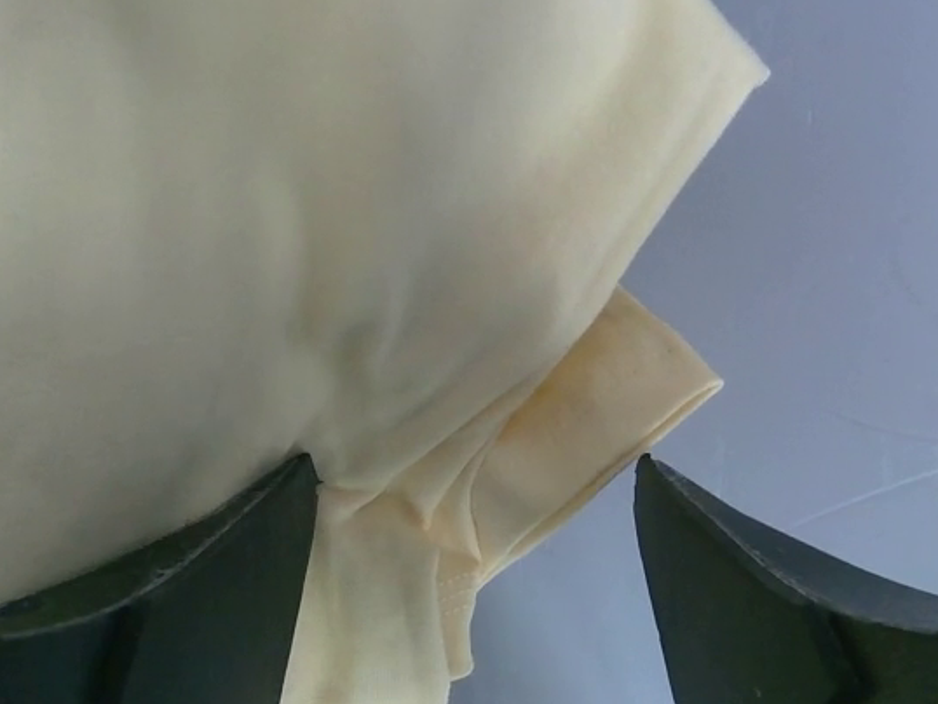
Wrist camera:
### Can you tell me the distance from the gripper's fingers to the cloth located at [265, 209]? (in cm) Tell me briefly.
I'd put it at 6.8 centimeters.

